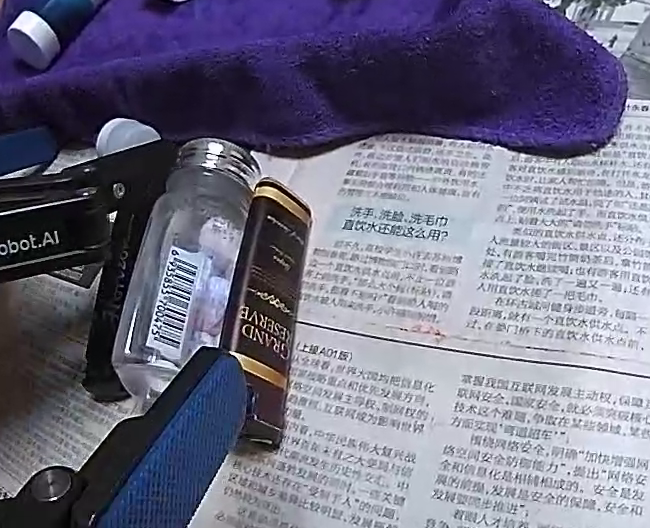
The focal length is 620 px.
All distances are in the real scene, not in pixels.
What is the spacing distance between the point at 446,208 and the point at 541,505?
3.65 inches

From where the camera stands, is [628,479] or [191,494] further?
[628,479]

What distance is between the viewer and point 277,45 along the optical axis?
198 millimetres

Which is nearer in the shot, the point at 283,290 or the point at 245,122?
the point at 283,290

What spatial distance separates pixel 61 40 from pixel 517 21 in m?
0.28

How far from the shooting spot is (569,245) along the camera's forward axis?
0.529ft

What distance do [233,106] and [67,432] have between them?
0.13 metres

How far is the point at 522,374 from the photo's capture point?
0.489 ft

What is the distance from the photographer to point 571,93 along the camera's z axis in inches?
6.93

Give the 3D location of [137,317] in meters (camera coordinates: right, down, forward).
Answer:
(-0.051, 0.015, 0.159)

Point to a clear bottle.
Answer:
[187, 266]

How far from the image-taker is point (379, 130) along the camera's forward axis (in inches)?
8.15

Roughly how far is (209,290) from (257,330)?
0.059ft

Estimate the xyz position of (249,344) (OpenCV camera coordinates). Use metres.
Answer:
(-0.021, 0.021, 0.163)

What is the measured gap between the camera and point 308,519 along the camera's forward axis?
5.96 inches

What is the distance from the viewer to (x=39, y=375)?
0.696 feet

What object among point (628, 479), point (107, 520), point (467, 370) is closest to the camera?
point (107, 520)

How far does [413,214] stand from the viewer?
0.614 ft
